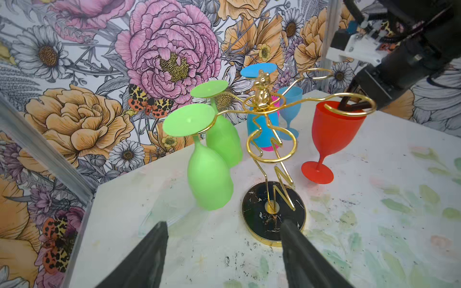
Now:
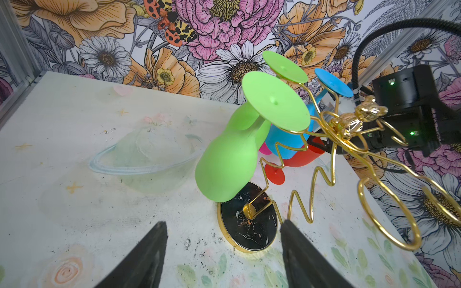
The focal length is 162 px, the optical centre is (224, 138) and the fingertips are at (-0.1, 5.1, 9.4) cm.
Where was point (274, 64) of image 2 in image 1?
[202, 92]
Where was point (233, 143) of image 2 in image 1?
[197, 160]
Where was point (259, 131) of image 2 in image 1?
[225, 138]
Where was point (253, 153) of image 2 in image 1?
[209, 158]
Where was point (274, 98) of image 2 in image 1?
[190, 118]
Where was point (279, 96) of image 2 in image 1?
[194, 115]
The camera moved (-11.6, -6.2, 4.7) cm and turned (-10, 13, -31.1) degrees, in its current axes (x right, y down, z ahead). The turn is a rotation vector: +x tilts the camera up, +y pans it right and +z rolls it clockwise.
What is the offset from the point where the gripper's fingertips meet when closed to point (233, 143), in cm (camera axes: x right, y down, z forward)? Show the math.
Match in image 1: (197, 160)
Lens distortion: small
Without the rotation = (197, 160) rotated by (10, -13, 31.1) degrees = (158, 105)
Disparity in x = 158 - 233 = -75 px
Pixels from centre = 158 - 224 = -66 px
Depth = (focal length · move right - pixels from centre · move ahead) / disparity = (162 · (-11.6) - (-66) · 4.7) / (-75) = (-1879.2 - (-310.2)) / (-75) = -1569 / (-75) = 20.9 cm
Right of the camera = (x - centre x) · depth / focal length = (233 - 224) · 20.9 / 162 = 1.2 cm
Down from the camera = (y - centre y) · depth / focal length = (143 - 138) · 20.9 / 162 = 0.6 cm
Offset = (right, down, depth) - fingertips = (1.2, 0.6, 20.9) - (-0.1, 5.1, 9.4) = (1.3, -4.5, 11.5) cm
If I closed now, would that point be between the fingertips? no
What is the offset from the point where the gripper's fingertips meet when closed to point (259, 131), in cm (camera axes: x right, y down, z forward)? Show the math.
Match in image 1: (225, 138)
Lens distortion: small
Without the rotation = (225, 138) rotated by (10, -13, 31.1) degrees = (197, 101)
Disparity in x = 197 - 259 = -62 px
Pixels from centre = 197 - 224 = -27 px
Depth = (focal length · move right - pixels from centre · move ahead) / disparity = (162 · (-11.6) - (-27) · 4.7) / (-62) = (-1879.2 - (-126.9)) / (-62) = -1752.3 / (-62) = 28.3 cm
Right of the camera = (x - centre x) · depth / focal length = (259 - 224) · 28.3 / 162 = 6.1 cm
Down from the camera = (y - centre y) · depth / focal length = (131 - 138) · 28.3 / 162 = -1.2 cm
Offset = (right, down, depth) - fingertips = (6.1, -1.2, 28.3) - (-0.1, 5.1, 9.4) = (6.2, -6.3, 18.9) cm
If I closed now, would that point be between the fingertips? no
